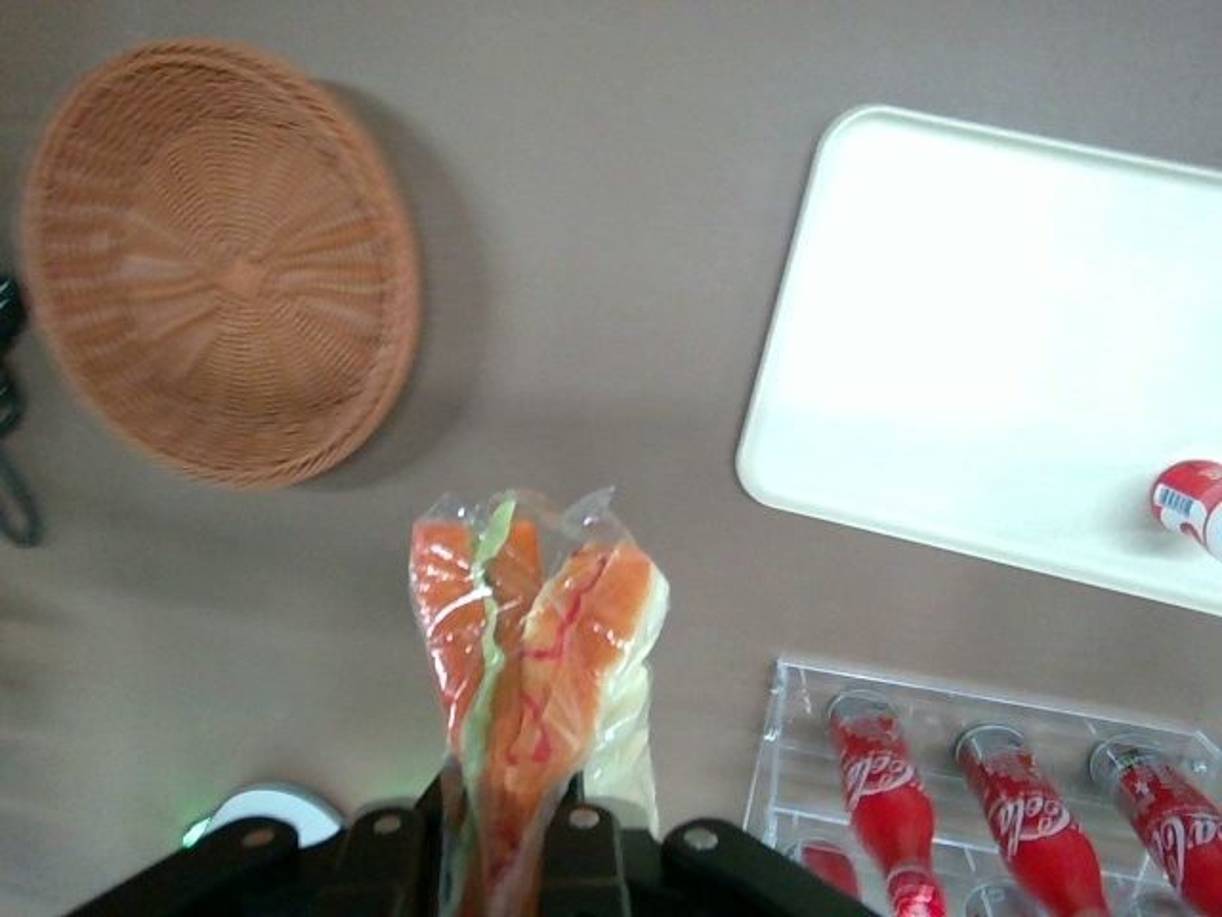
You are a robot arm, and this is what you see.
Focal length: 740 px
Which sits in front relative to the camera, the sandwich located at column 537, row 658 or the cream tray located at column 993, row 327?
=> The sandwich.
